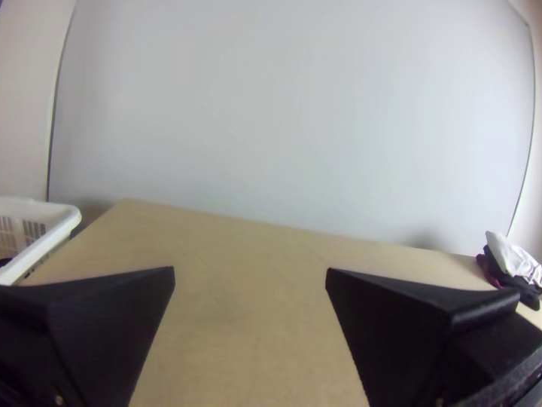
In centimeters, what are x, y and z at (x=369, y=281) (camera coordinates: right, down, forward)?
(3.2, 2.5, 7.7)

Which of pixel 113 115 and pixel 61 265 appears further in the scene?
pixel 113 115

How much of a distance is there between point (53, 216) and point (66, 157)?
361mm

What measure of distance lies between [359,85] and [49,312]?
0.731 meters

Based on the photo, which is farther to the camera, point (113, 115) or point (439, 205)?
point (439, 205)

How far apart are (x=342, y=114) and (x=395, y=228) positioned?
1.311 feet

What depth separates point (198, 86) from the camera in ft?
1.915

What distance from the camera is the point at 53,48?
1.572 ft

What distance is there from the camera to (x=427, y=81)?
24.48 inches

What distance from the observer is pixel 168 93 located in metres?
0.581

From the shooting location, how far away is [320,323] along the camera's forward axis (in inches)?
11.73

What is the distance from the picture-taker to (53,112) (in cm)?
54.9

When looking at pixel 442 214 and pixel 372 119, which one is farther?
pixel 442 214

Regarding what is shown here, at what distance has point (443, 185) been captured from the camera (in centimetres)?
73.9

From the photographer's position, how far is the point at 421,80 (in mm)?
620

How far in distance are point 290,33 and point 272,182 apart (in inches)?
15.74

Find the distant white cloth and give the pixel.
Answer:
(516,262)

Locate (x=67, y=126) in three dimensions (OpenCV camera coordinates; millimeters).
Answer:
(-595, -233, 570)
